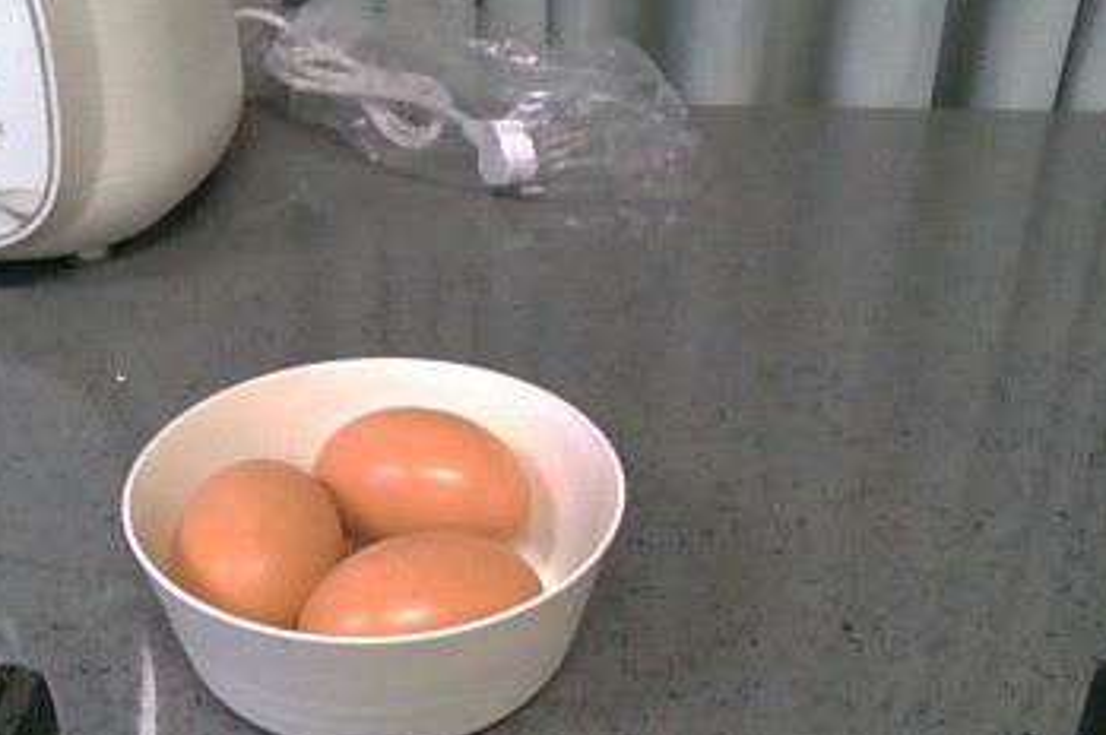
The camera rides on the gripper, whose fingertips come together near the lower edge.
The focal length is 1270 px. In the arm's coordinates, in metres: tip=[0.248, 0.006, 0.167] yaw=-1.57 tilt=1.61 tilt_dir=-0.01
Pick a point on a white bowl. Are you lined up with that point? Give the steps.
White bowl: at (321, 689)
Going straight down, the gripper lands: below the image
Error right in the image: about -0.035 m
Error up in the image: about 0.130 m
Image right, in the arm's axes = (cos(yaw), sin(yaw)) = (cos(-1.57), sin(-1.57)) = (0.001, -1.000)
Image up, in the arm's axes = (-sin(yaw), cos(yaw)) = (1.000, 0.001)
Move = error right * image right + error up * image up = -0.035 * (0.001, -1.000) + 0.130 * (1.000, 0.001) = (0.130, 0.035) m
New position = tip + move = (0.248, 0.006) + (0.130, 0.035) = (0.378, 0.041) m
Distance to move = sqrt(0.130^2 + 0.035^2) = 0.135 m
Lined up (within 0.02 m)? 0.135 >= 0.02, so no
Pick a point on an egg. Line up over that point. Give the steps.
Egg: at (426, 578)
Going straight down, the gripper lands: below the image
Error right in the image: about -0.013 m
Error up in the image: about 0.150 m
Image right, in the arm's axes = (cos(yaw), sin(yaw)) = (cos(-1.57), sin(-1.57)) = (0.001, -1.000)
Image up, in the arm's axes = (-sin(yaw), cos(yaw)) = (1.000, 0.001)
Move = error right * image right + error up * image up = -0.013 * (0.001, -1.000) + 0.150 * (1.000, 0.001) = (0.150, 0.013) m
New position = tip + move = (0.248, 0.006) + (0.150, 0.013) = (0.398, 0.019) m
Distance to move = sqrt(0.150^2 + 0.013^2) = 0.151 m
Already lined up (within 0.02 m)? 0.151 >= 0.02, so no
